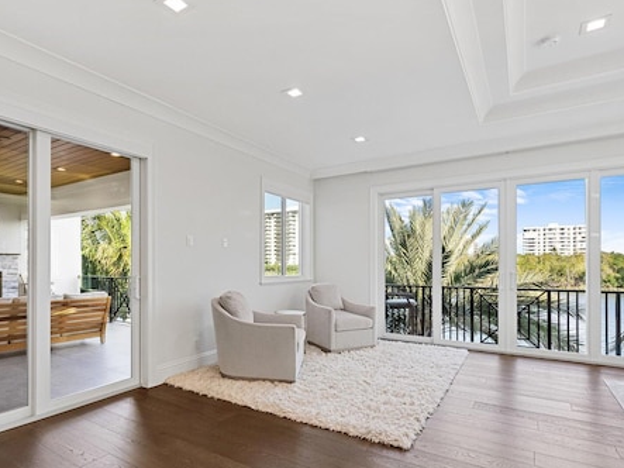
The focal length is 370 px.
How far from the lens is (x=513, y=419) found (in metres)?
2.88

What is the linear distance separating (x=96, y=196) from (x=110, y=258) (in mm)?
595

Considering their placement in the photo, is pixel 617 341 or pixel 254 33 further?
pixel 617 341

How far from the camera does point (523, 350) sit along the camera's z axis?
4.97 m

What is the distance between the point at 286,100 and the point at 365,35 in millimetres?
1196

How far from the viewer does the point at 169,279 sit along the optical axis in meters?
3.77

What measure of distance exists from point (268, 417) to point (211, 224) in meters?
2.36

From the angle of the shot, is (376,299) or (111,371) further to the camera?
(376,299)

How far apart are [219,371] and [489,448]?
265 centimetres

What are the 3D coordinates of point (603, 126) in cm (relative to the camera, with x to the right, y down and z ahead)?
(327, -119, 458)

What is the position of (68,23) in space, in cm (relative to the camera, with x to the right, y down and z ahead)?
(-163, -139, 248)

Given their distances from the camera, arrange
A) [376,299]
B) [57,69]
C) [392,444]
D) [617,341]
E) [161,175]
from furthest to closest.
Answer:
[376,299] → [617,341] → [161,175] → [57,69] → [392,444]

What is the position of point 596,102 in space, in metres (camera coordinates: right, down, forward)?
(2.79, -1.28, 4.02)

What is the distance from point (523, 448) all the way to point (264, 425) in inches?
68.7

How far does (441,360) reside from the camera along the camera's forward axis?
448 cm

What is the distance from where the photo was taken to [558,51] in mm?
3558

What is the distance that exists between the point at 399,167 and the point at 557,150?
193 cm

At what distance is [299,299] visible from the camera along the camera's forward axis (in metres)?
6.07

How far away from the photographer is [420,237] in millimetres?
5819

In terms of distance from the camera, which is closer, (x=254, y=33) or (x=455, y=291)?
(x=254, y=33)

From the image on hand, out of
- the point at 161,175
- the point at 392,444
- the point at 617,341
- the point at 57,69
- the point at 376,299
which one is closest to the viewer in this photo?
the point at 392,444

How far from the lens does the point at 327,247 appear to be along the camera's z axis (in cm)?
638

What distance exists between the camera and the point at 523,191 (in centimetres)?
518
